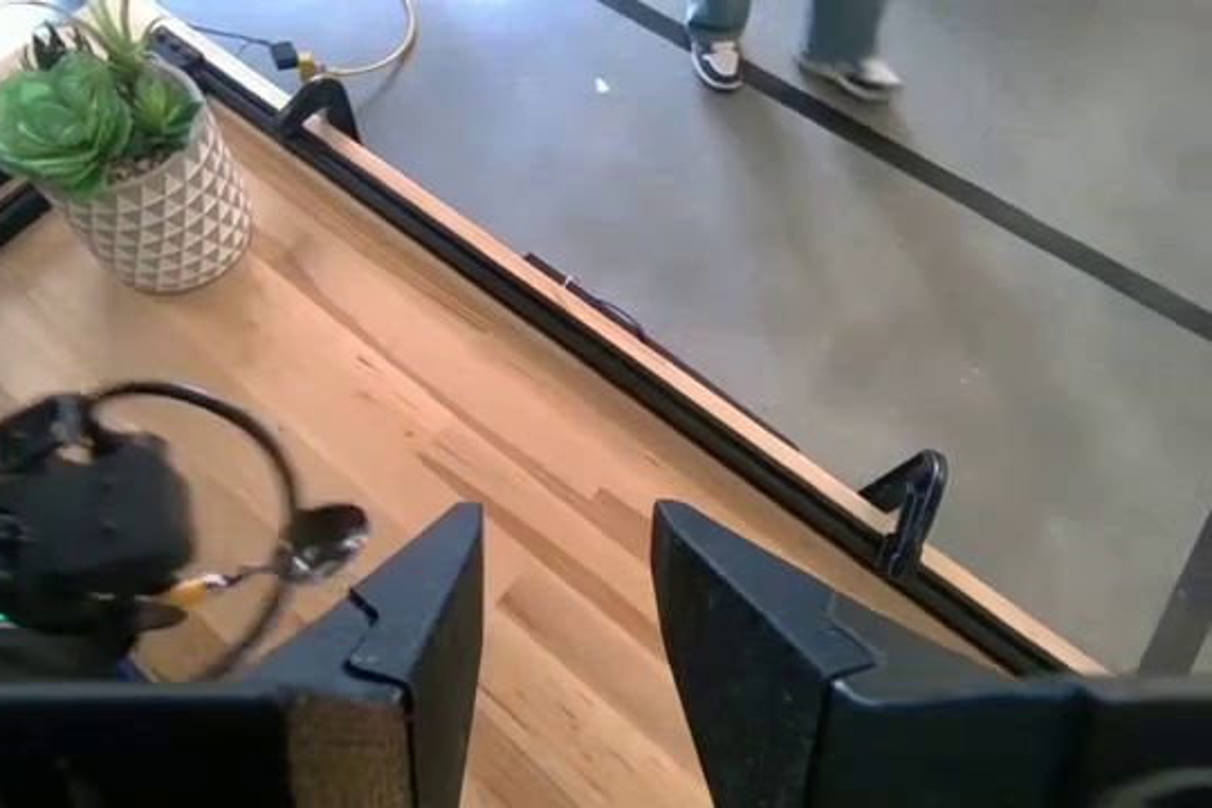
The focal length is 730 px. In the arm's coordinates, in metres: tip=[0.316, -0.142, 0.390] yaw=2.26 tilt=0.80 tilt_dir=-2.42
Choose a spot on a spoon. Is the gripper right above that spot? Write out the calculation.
Spoon: pixel (315, 539)
Where the gripper would land: (545, 701)
Gap right in the picture ≈ -0.129 m
Gap up in the picture ≈ 0.078 m
Picture right, in the arm's axes = (cos(yaw), sin(yaw)) = (cos(2.26), sin(2.26)) = (-0.636, 0.772)
Picture up, in the arm's axes = (-sin(yaw), cos(yaw)) = (-0.772, -0.636)
Move = gap right × picture right + gap up × picture up = -0.129 × (-0.636, 0.772) + 0.078 × (-0.772, -0.636) = (0.022, -0.149) m
Target = tip + move = (0.316, -0.142) + (0.022, -0.149) = (0.338, -0.291) m
Distance to move = √(0.022² + (-0.149)²) = 0.151 m
Lined up (within 0.02 m)? 0.151 ≥ 0.02, so no
